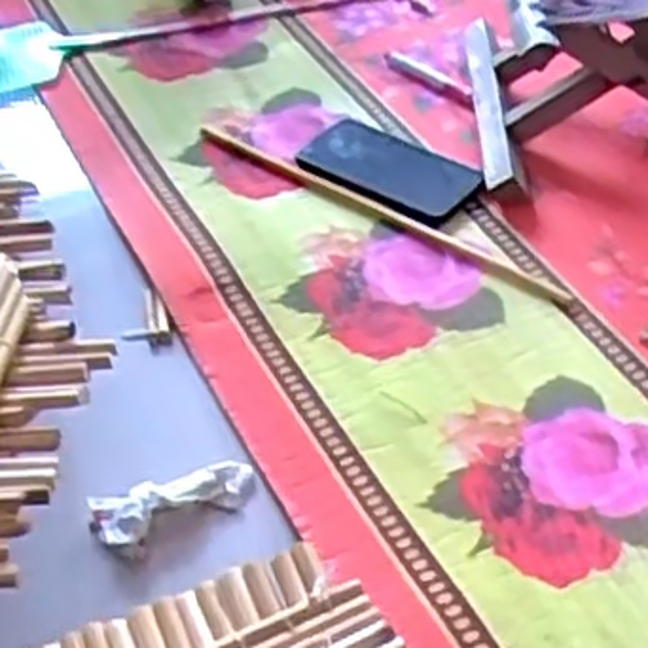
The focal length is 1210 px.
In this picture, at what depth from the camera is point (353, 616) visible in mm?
367

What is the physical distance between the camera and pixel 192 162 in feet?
3.534

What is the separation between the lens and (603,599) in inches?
28.63

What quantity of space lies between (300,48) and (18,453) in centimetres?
73.0

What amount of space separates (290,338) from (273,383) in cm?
4.6

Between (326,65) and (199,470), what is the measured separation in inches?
19.21

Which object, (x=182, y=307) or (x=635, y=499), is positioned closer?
(x=635, y=499)

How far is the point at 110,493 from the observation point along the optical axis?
0.819 metres

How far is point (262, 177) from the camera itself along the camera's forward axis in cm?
106.3

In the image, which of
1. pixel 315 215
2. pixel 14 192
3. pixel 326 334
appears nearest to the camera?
pixel 14 192

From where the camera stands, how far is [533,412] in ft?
2.771

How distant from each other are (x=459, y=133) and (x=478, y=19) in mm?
191

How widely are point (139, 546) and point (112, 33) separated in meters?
0.630

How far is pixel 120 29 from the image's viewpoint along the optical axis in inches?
49.12

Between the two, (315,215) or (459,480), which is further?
(315,215)

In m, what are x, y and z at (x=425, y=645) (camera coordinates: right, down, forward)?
(0.059, 0.185, 0.702)

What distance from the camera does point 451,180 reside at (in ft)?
3.358

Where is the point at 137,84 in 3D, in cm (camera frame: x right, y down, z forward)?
(-17.8, -23.0, 117.2)

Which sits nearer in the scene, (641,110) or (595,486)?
(595,486)

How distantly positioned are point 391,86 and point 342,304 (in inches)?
11.49

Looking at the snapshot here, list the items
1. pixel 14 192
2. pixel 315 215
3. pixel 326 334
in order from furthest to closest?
pixel 315 215, pixel 326 334, pixel 14 192

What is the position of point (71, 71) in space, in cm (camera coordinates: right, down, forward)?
(-24.3, -24.4, 118.3)

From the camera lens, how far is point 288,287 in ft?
3.125
